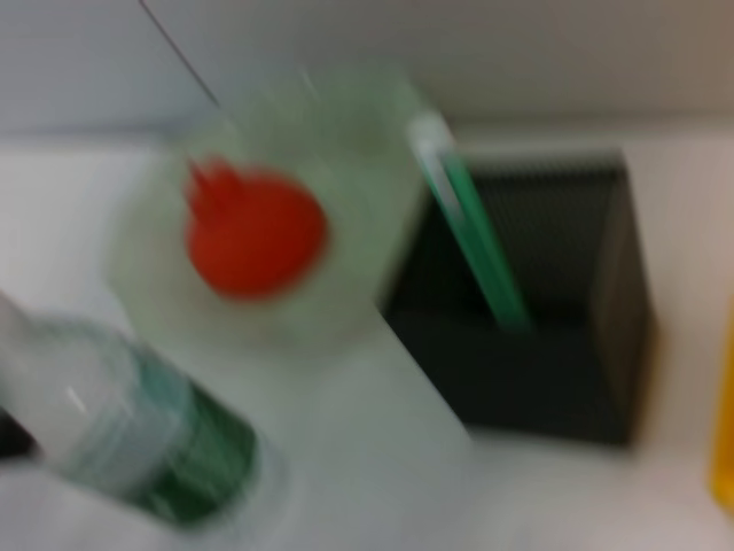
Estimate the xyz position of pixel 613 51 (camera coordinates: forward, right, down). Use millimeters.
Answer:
(360, 122, -116)

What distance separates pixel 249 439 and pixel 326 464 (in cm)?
4.3

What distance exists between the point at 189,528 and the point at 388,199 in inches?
8.64

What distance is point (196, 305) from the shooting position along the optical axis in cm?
41.3

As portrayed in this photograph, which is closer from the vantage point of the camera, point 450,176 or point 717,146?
point 450,176

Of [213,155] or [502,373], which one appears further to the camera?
[213,155]

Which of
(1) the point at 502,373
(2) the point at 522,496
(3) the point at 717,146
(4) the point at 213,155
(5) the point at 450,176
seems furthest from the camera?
(4) the point at 213,155

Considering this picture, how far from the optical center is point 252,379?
38.8cm

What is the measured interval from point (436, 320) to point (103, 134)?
0.520 meters

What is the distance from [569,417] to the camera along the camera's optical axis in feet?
0.862

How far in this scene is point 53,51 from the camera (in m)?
0.565

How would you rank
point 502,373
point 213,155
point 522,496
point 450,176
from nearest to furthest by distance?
1. point 450,176
2. point 502,373
3. point 522,496
4. point 213,155

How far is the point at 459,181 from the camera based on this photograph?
0.215m

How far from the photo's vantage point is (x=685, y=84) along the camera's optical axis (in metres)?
0.359

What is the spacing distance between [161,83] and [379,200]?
230mm

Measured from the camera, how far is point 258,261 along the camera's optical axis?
390 millimetres

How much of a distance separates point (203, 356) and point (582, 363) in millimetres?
256

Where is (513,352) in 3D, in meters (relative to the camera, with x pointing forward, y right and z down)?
(0.232, 0.046, 0.025)

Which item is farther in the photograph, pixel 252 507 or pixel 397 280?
pixel 252 507

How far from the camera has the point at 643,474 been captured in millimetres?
274

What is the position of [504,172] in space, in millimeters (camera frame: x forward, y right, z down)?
(257, 48, -39)

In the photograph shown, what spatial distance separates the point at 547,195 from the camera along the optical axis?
250 millimetres

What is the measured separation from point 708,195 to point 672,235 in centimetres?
2.8
